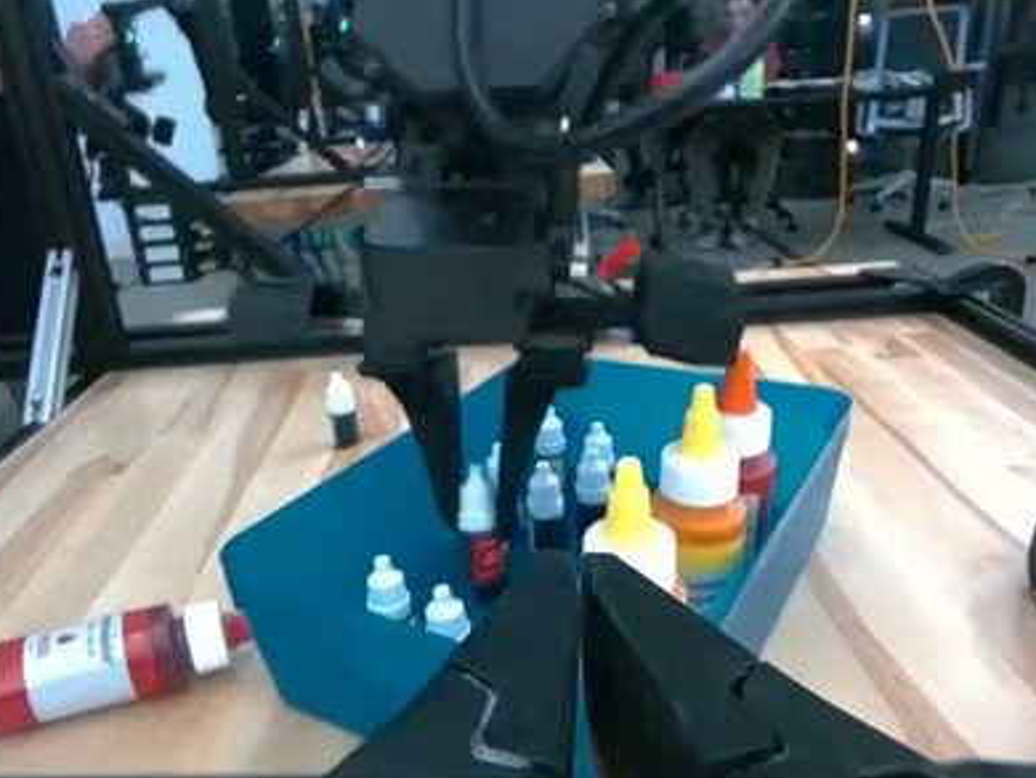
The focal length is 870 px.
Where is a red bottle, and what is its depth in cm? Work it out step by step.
Location: (43, 678)
Edge pixels: (94, 617), (116, 704)
Apparent size = sqrt((116 - 94)^2 + (704 - 617)^2) = 90 px
Real size ≈ 3.5 cm
Distance from the camera = focal length * real size / apparent size = 870 * 3.5 / 90 = 33.8 cm
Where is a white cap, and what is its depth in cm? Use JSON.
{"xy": [386, 585], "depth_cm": 34.1}
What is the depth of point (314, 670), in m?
0.313
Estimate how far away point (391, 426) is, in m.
0.591
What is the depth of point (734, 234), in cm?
365.3
